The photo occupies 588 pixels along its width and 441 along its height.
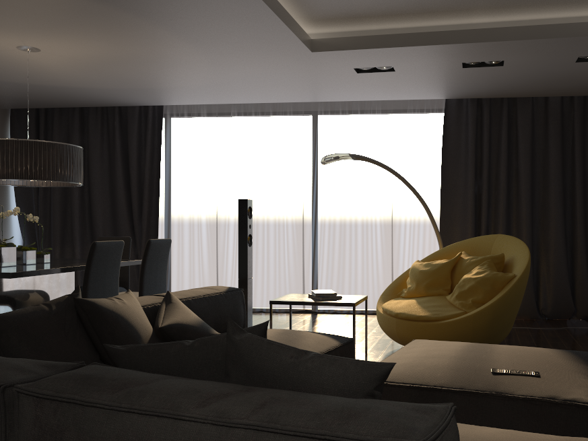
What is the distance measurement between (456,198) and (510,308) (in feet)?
8.14

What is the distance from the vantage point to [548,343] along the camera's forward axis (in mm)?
5198

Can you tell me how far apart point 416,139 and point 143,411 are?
6.13m

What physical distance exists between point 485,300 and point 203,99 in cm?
400

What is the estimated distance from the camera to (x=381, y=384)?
1498 millimetres

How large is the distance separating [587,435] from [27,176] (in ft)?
13.7

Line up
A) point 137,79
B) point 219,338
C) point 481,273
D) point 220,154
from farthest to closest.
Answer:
point 220,154 > point 137,79 > point 481,273 > point 219,338

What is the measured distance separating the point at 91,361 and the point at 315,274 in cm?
483

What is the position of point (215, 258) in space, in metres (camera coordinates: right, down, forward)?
(-0.98, 0.47, 7.56)

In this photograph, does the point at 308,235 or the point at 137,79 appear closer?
the point at 137,79

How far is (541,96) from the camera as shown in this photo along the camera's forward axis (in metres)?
6.25

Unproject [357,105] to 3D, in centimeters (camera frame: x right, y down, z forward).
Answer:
(77, -140, 719)

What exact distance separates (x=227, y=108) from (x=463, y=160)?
2982 mm

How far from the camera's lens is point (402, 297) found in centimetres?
538

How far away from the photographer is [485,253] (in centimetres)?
525

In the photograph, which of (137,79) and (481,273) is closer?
(481,273)

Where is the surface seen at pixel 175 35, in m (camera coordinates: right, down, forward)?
(-0.88, -1.39, 4.58)

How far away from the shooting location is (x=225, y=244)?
7.54 meters

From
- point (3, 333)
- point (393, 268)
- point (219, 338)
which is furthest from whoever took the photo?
point (393, 268)

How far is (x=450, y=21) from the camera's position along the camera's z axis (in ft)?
15.1

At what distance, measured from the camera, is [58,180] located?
4831 mm

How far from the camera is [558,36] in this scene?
4.31 meters

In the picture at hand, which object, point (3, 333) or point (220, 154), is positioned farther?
point (220, 154)
